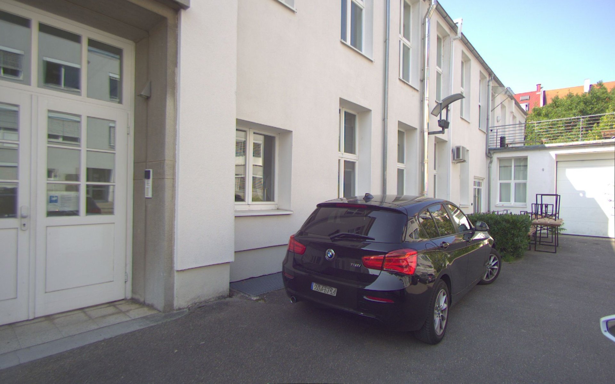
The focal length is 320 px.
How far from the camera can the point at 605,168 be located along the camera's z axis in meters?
14.0

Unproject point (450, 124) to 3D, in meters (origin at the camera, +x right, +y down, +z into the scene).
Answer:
(5.61, -2.69, 12.61)

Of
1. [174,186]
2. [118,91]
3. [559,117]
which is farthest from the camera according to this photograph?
[559,117]

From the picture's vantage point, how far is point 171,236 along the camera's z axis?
145 inches

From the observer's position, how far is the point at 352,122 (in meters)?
8.19

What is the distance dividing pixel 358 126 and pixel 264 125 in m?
3.33

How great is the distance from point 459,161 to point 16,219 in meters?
15.0

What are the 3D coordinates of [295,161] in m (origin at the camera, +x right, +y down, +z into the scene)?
(-0.27, -0.60, 6.03)

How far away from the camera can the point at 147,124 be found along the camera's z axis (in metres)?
3.77

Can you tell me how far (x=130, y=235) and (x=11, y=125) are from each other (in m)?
1.63

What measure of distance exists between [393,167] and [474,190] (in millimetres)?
8874

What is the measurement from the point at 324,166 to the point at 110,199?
3.95 metres

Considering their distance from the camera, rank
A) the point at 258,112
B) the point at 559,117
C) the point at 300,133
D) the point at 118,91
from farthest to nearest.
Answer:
the point at 559,117 > the point at 300,133 > the point at 258,112 > the point at 118,91

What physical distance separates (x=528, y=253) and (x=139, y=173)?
8.80 m

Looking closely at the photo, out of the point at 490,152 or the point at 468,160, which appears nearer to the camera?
the point at 468,160

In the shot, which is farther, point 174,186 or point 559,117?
point 559,117

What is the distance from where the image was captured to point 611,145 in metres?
13.4

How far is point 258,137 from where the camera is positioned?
6871 mm

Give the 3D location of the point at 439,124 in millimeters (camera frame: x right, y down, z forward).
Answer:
(4121, -2135, 10016)

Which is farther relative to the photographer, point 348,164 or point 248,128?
point 348,164

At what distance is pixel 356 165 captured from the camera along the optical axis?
26.9ft

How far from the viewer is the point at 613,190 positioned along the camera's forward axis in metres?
13.8

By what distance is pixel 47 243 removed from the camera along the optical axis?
3.47 m
